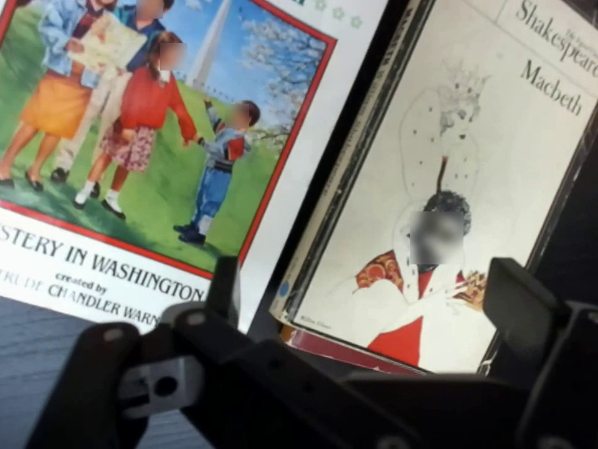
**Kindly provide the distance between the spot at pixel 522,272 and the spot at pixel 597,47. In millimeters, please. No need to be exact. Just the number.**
133

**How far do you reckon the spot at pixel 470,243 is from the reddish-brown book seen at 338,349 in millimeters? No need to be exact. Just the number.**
75

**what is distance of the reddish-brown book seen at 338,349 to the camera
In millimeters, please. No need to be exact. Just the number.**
192

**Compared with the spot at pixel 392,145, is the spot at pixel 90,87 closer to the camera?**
yes

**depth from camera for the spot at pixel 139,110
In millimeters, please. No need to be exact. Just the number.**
164

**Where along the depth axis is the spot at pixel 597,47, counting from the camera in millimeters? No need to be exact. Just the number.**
213

